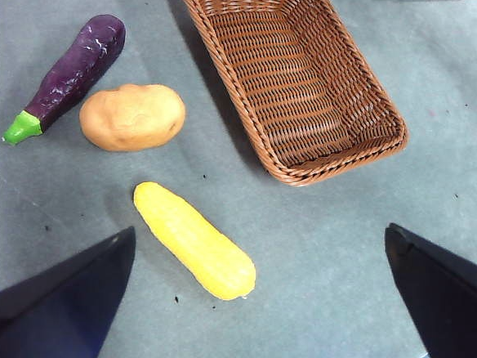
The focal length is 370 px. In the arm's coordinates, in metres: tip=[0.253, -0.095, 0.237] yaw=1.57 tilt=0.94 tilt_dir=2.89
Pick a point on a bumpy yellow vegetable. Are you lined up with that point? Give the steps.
Bumpy yellow vegetable: pixel (194, 239)
Spot straight below the gripper: (176, 325)
Error right in the image ≈ 0.002 m
Error up in the image ≈ 0.061 m
Image right, in the arm's axes = (cos(yaw), sin(yaw)) = (cos(1.57), sin(1.57)) = (0.001, 1.000)
Image up, in the arm's axes = (-sin(yaw), cos(yaw)) = (-1.000, 0.001)
Move = error right × image right + error up × image up = 0.002 × (0.001, 1.000) + 0.061 × (-1.000, 0.001) = (-0.061, 0.002) m
New position = tip + move = (0.253, -0.095) + (-0.061, 0.002) = (0.192, -0.093) m
Length of the move = √((-0.061)² + 0.002²) = 0.061 m
Lined up (within 0.02 m)? 0.061 ≥ 0.02, so no
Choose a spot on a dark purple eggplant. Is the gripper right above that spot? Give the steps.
Dark purple eggplant: pixel (69, 74)
Spot straight below the gripper: (176, 325)
Error right in the image ≈ -0.130 m
Error up in the image ≈ 0.207 m
Image right, in the arm's axes = (cos(yaw), sin(yaw)) = (cos(1.57), sin(1.57)) = (0.001, 1.000)
Image up, in the arm's axes = (-sin(yaw), cos(yaw)) = (-1.000, 0.001)
Move = error right × image right + error up × image up = -0.130 × (0.001, 1.000) + 0.207 × (-1.000, 0.001) = (-0.207, -0.130) m
New position = tip + move = (0.253, -0.095) + (-0.207, -0.130) = (0.046, -0.225) m
Length of the move = √((-0.207)² + (-0.130)²) = 0.244 m
Lined up (within 0.02 m)? 0.244 ≥ 0.02, so no
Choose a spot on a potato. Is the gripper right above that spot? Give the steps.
Potato: pixel (132, 116)
Spot straight below the gripper: (176, 325)
Error right in the image ≈ -0.066 m
Error up in the image ≈ 0.161 m
Image right, in the arm's axes = (cos(yaw), sin(yaw)) = (cos(1.57), sin(1.57)) = (0.001, 1.000)
Image up, in the arm's axes = (-sin(yaw), cos(yaw)) = (-1.000, 0.001)
Move = error right × image right + error up × image up = -0.066 × (0.001, 1.000) + 0.161 × (-1.000, 0.001) = (-0.161, -0.066) m
New position = tip + move = (0.253, -0.095) + (-0.161, -0.066) = (0.092, -0.161) m
Length of the move = √((-0.161)² + (-0.066)²) = 0.174 m
Lined up (within 0.02 m)? 0.174 ≥ 0.02, so no
